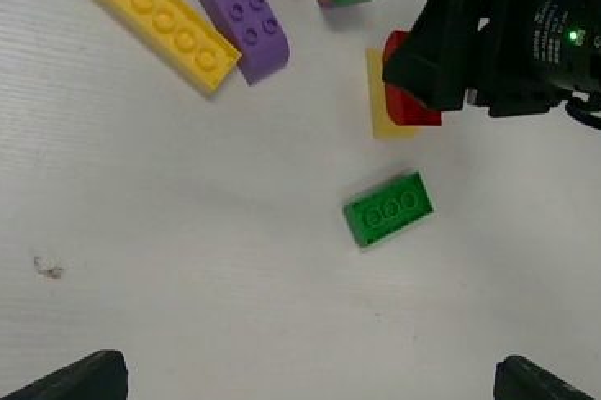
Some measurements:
Would a right-to-left scan of this photo reach the long yellow brick at pixel x=159, y=15 before the green brick at pixel x=388, y=207?
no
If a vertical line is drawn on the image halfway between the green brick at pixel x=388, y=207 and the long yellow brick at pixel x=159, y=15, is the long yellow brick at pixel x=159, y=15 to its left or right?
left
Scanning the photo from top to bottom, which of the long yellow brick at pixel x=159, y=15 or the green brick at pixel x=388, y=207 would you reach last?
the green brick
